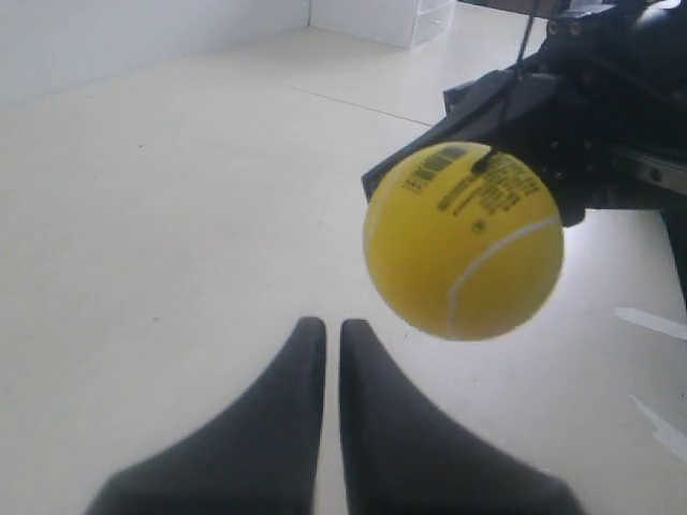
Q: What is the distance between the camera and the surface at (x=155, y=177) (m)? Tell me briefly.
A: The camera is separated from the surface at (x=155, y=177) by 0.502 meters.
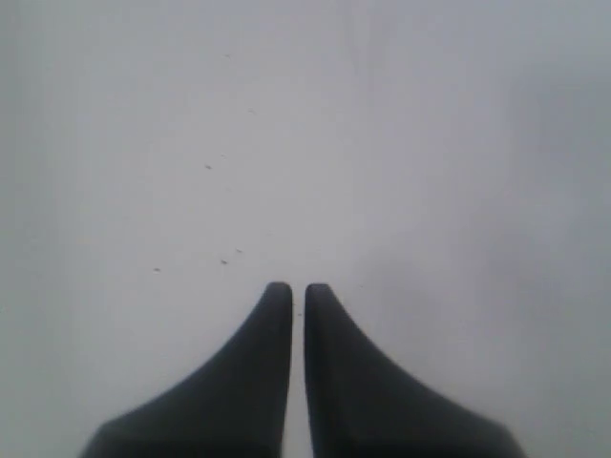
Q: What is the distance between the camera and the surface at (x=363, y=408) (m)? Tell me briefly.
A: The camera is separated from the surface at (x=363, y=408) by 0.062 meters.
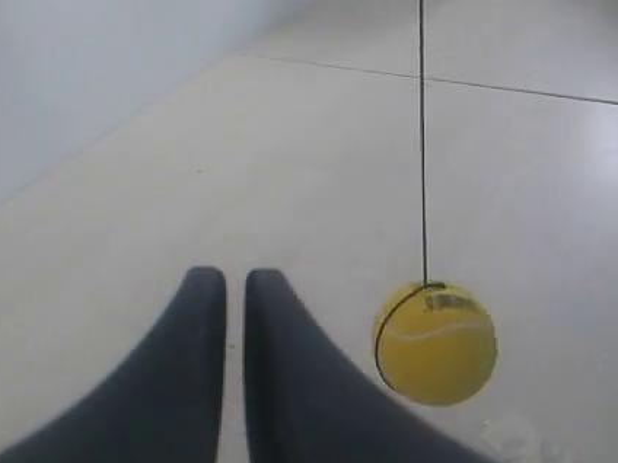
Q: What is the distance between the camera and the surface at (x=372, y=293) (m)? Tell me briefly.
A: The camera is separated from the surface at (x=372, y=293) by 0.587 meters.
